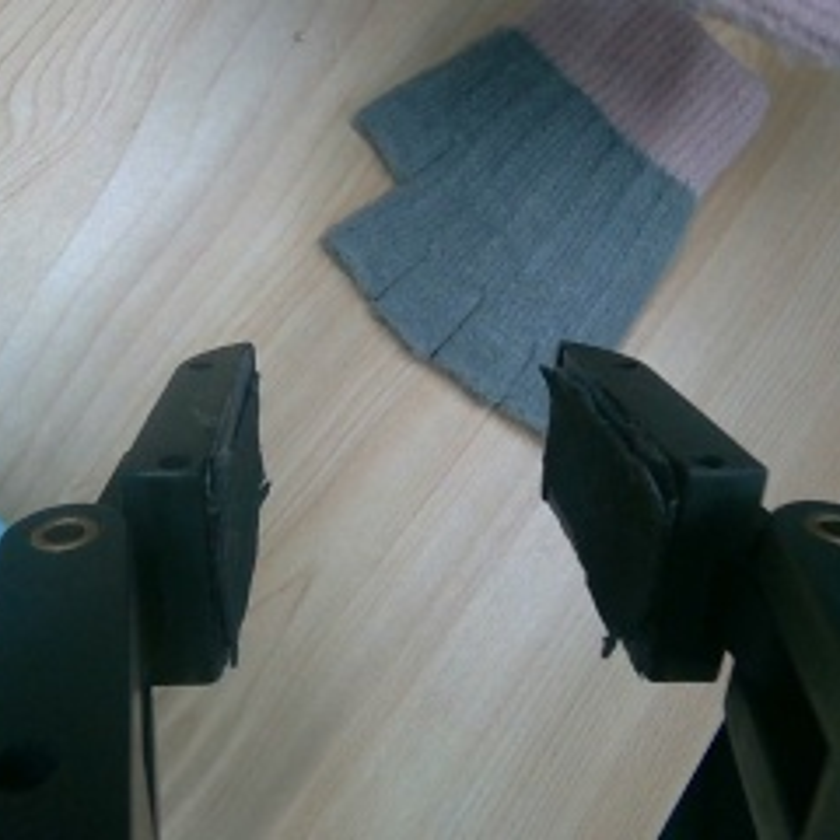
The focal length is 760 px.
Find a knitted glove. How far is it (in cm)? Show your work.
Position in the image: (558, 145)
Endpoints: (403, 88), (670, 261)
Apparent size = sqrt((670 - 403)**2 + (261 - 88)**2) = 318 px
Real size ~ 10.6 cm
Depth = focal length * real size / apparent size = 760 * 10.6 / 318 = 25.3 cm
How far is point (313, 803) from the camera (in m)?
0.203
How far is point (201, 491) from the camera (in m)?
0.079
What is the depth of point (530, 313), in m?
0.235
